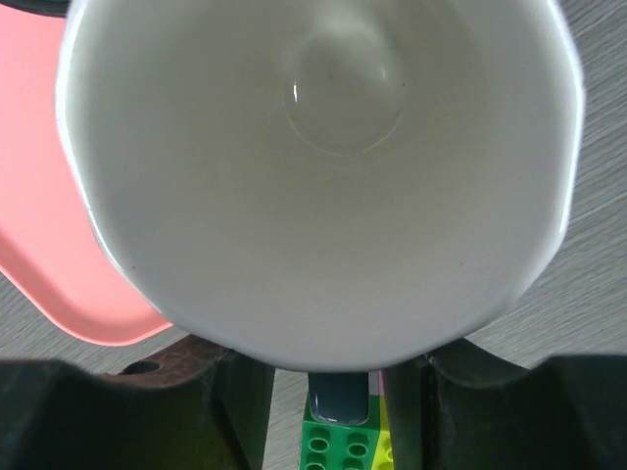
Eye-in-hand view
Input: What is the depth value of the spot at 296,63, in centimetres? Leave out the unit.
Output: 13.9
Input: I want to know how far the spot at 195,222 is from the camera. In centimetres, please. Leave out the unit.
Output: 9.1
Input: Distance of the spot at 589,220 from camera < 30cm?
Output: Yes.
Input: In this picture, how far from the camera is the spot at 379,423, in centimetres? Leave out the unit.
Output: 17.1
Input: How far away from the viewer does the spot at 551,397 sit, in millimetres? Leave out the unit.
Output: 34
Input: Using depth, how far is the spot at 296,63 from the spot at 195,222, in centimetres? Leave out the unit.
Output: 7.5
